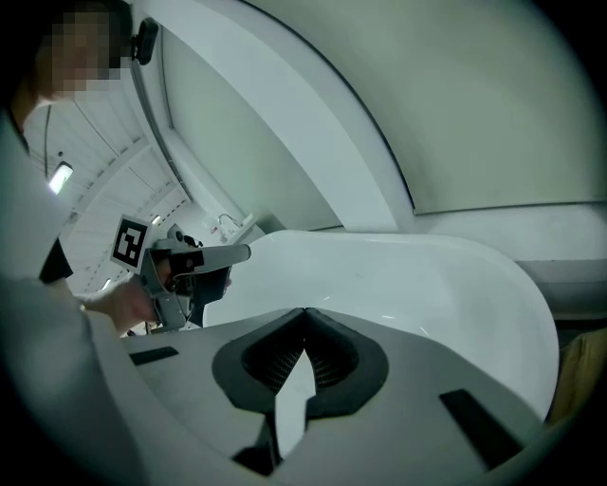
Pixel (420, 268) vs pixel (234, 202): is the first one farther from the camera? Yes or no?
No.
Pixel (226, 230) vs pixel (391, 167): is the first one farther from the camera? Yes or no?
Yes.
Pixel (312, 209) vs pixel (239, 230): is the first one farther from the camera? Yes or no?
No.
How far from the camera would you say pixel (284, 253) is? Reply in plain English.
The camera sees pixel (284, 253) at a depth of 93.4 cm.
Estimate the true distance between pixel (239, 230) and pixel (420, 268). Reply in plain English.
distance from pixel (239, 230) to pixel (420, 268) is roughly 119.7 cm
